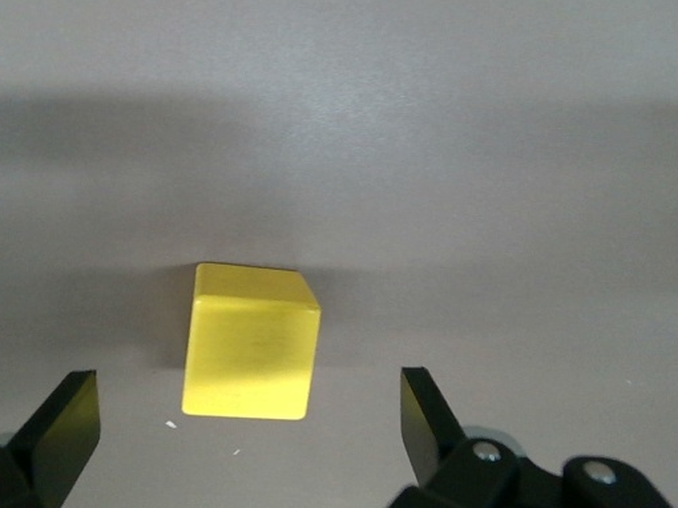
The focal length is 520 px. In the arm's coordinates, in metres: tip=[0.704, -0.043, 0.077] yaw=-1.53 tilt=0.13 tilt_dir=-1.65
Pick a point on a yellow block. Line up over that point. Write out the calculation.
Yellow block: pixel (251, 343)
Going straight down, the gripper lands at: (243, 333)
Error right in the picture ~ 0.004 m
Error up in the picture ~ -0.004 m
Picture right, in the arm's axes = (cos(yaw), sin(yaw)) = (cos(-1.53), sin(-1.53)) = (0.041, -0.999)
Picture up, in the arm's axes = (-sin(yaw), cos(yaw)) = (0.999, 0.041)
Move = error right * picture right + error up * picture up = 0.004 * (0.041, -0.999) + (-0.004) * (0.999, 0.041) = (-0.004, -0.004) m
New position = tip + move = (0.704, -0.043) + (-0.004, -0.004) = (0.700, -0.047) m
Length of the move = sqrt((-0.004)**2 + (-0.004)**2) = 0.006 m
Lined up before moving (within 0.02 m)? 0.006 < 0.02, so yes
